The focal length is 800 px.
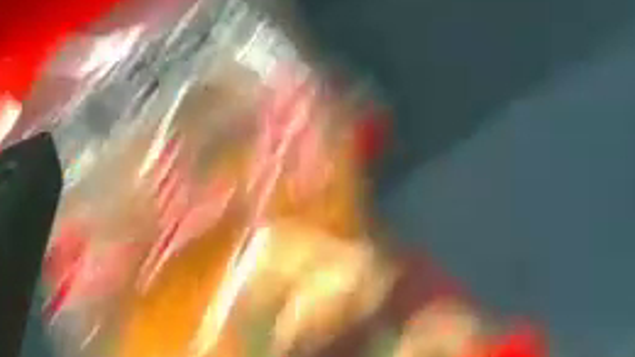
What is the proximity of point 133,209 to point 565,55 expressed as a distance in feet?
0.699

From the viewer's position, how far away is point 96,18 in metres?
0.318

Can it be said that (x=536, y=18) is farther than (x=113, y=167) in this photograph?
Yes

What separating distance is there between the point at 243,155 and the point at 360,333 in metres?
0.079

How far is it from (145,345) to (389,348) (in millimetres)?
94

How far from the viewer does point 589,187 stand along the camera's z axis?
335mm

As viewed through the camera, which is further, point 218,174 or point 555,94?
point 555,94

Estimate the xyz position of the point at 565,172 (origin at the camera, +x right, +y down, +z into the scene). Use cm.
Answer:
(10.5, -0.2, 34.4)

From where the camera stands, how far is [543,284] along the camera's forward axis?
31.7cm

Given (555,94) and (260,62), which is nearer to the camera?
(260,62)

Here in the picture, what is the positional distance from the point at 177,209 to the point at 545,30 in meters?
0.207

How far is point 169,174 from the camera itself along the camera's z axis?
0.311 m

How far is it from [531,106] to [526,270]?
8.7 centimetres

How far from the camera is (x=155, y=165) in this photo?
0.315 m

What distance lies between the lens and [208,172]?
30.5cm

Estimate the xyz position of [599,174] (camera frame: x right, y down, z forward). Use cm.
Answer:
(11.7, -0.1, 33.6)

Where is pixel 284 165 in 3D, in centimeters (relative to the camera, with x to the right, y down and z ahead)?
(-1.2, -0.4, 29.8)

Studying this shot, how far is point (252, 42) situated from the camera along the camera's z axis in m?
0.308

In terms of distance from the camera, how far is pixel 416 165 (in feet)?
1.252

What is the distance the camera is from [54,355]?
40.9 cm
